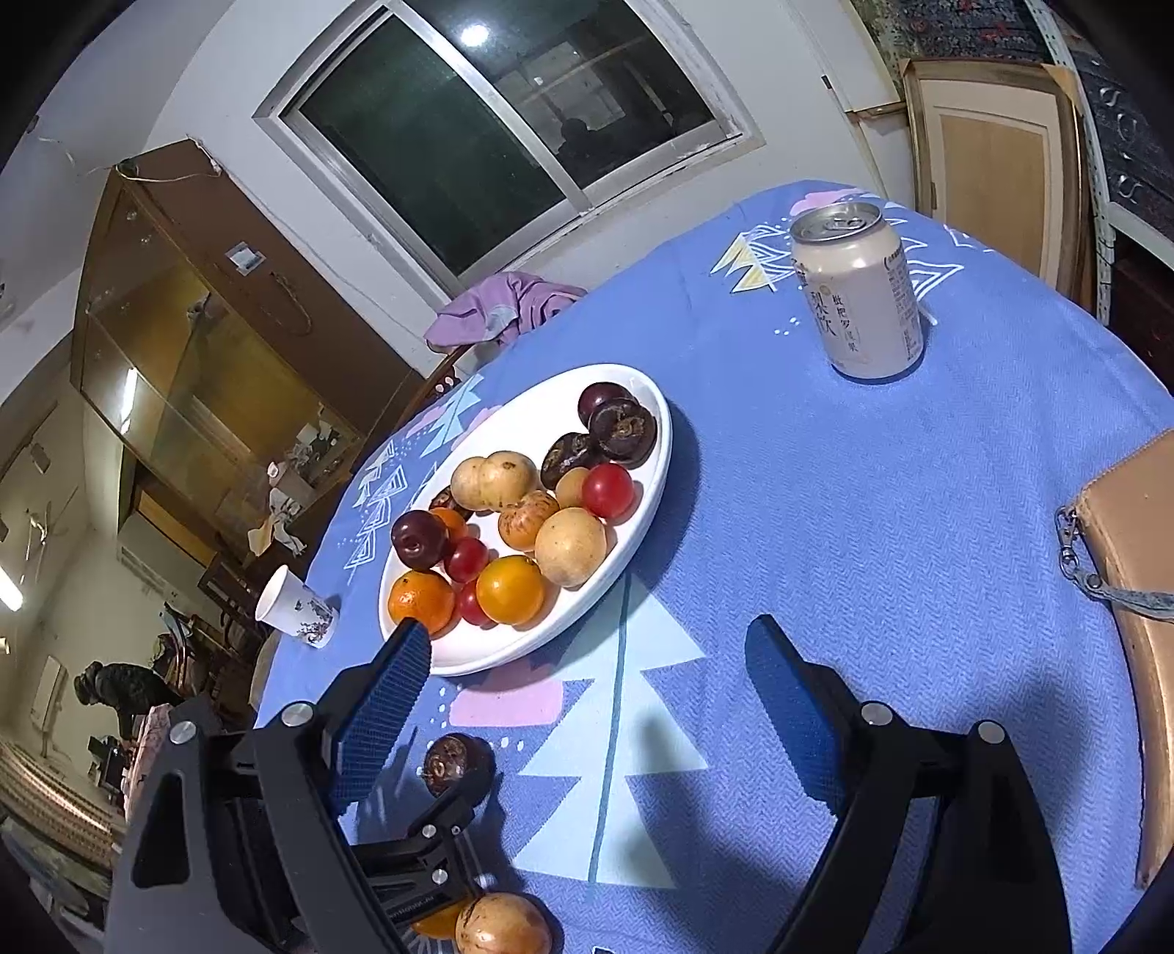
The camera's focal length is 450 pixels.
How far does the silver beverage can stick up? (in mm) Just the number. 87
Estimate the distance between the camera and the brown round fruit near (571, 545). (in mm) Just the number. 232
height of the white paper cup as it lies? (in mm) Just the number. 79
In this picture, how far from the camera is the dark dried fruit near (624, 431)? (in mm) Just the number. 269
